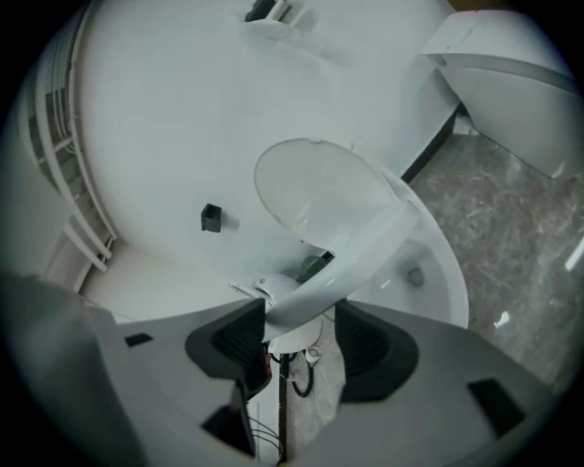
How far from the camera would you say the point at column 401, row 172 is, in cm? 68.3 cm
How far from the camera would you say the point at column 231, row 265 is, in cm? 145.0 cm
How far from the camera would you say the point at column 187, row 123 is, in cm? 46.6 cm
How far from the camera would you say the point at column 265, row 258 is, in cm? 132.8 cm
